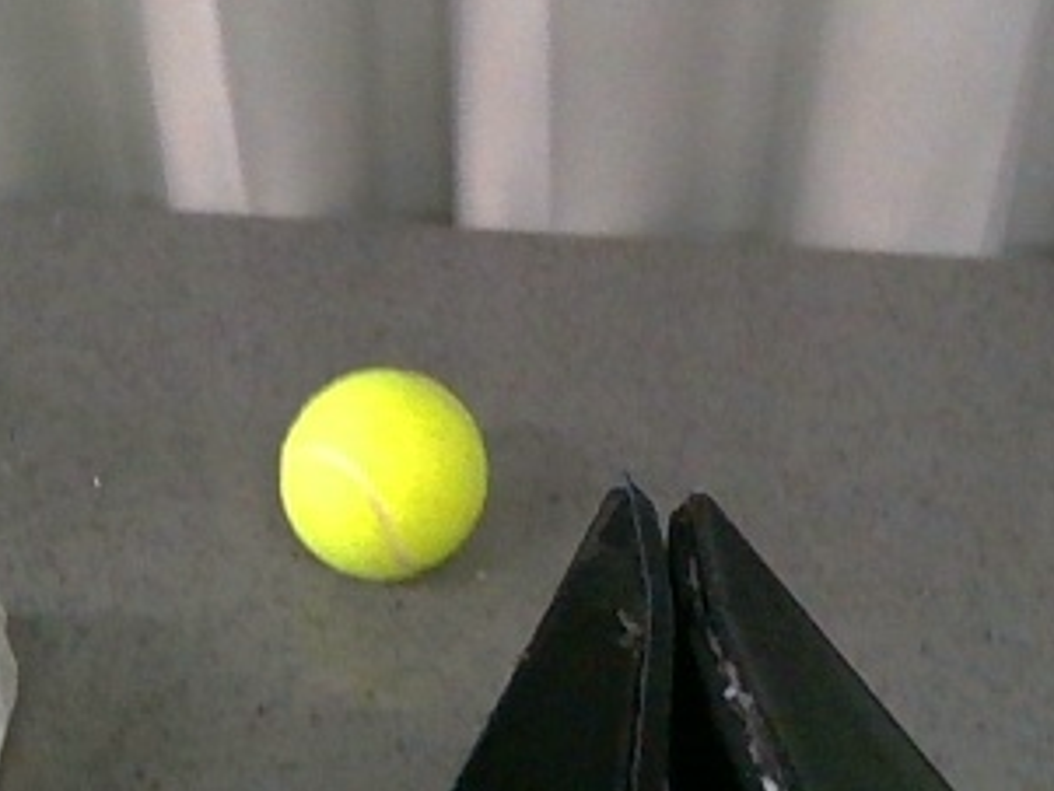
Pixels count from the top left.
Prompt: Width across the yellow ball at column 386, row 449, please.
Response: 2.6 inches

